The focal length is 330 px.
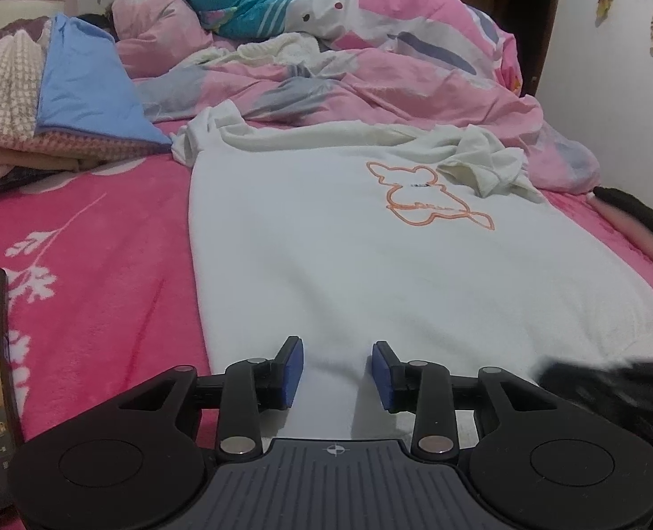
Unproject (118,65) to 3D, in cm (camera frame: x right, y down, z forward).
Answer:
(-33.3, -31.8, 38.7)

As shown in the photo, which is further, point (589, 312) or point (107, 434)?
point (589, 312)

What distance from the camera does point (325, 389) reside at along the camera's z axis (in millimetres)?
138

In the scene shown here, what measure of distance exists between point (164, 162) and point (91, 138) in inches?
3.92

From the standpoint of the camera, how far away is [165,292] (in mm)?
180

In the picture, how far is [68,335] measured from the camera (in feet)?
0.450

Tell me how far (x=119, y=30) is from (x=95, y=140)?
0.699 m

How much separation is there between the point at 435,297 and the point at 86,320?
0.217 metres

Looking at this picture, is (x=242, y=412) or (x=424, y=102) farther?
(x=424, y=102)

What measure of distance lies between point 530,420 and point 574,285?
283mm

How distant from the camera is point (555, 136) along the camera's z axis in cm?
65.6

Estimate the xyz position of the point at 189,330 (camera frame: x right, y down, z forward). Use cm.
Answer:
(-7.1, 3.4, 16.2)

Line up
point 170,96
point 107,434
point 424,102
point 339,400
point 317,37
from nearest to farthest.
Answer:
point 107,434 → point 339,400 → point 170,96 → point 424,102 → point 317,37

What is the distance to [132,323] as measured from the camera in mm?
156

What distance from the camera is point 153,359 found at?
14.3cm

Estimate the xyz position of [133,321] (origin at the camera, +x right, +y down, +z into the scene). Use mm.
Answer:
(-104, 30, 158)

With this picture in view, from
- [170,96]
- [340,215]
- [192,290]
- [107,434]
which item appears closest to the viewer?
[107,434]

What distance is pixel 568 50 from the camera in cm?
131.0

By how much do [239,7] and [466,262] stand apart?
854 mm

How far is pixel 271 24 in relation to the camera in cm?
67.8

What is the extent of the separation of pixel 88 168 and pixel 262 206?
249 millimetres

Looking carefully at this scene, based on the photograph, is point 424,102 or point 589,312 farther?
point 424,102

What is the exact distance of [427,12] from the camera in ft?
2.140
